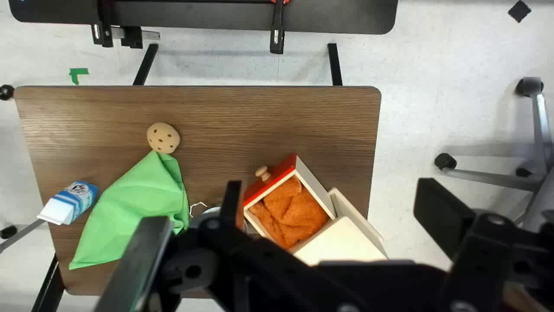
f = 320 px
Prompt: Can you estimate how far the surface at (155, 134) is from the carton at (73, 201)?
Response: ~170 millimetres

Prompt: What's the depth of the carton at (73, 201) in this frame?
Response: ~520 millimetres

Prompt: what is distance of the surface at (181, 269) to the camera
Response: ~110 millimetres

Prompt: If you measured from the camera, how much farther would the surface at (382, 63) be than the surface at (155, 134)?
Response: ~613 millimetres

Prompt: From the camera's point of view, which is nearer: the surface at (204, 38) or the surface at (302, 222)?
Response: the surface at (302, 222)

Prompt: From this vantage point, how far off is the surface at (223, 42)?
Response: ~1131 millimetres

